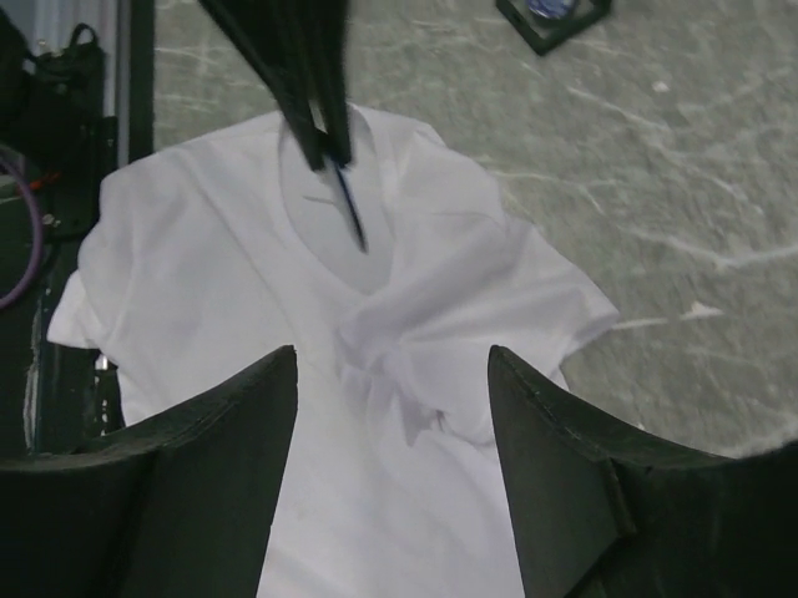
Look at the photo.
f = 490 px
lateral move to align with the white cloth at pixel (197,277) ... Left by 17 centimeters
jaw tips to the white cloth forward along the tool axis ... 18 centimeters
